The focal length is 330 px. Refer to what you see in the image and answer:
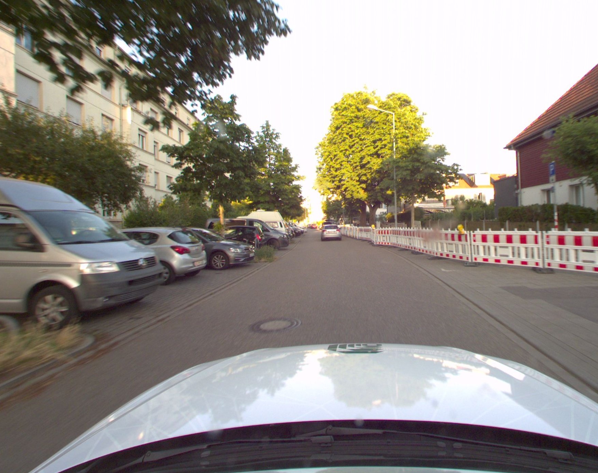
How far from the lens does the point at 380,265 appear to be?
35.2 feet

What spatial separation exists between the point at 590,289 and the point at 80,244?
30.4ft

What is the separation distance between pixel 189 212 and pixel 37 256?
2467 cm

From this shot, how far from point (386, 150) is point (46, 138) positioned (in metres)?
23.8

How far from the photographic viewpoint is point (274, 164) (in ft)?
88.3

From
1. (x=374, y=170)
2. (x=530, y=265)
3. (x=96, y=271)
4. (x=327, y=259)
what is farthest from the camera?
(x=374, y=170)

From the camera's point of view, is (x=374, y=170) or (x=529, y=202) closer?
(x=529, y=202)

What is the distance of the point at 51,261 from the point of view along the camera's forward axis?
5.72m

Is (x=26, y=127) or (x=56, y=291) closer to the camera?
(x=56, y=291)

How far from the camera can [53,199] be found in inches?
262

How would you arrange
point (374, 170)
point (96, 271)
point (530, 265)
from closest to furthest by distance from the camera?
point (96, 271) < point (530, 265) < point (374, 170)

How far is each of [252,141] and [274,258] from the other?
5121mm

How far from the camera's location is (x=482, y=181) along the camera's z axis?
47997 mm

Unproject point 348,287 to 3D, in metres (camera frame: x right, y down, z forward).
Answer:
(1.15, 1.10, 7.31)

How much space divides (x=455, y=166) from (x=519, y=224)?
16.5 feet

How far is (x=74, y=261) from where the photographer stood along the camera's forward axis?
571 cm

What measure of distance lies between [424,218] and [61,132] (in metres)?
28.2

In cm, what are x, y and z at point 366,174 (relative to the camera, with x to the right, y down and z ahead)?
(719, -628, 3346)

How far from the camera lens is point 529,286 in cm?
635

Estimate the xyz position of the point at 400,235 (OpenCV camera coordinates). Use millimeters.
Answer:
(5465, -58, 16851)

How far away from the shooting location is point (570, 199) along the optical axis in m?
14.6

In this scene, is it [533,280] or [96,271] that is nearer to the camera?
[96,271]

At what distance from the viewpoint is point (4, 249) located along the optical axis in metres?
5.88
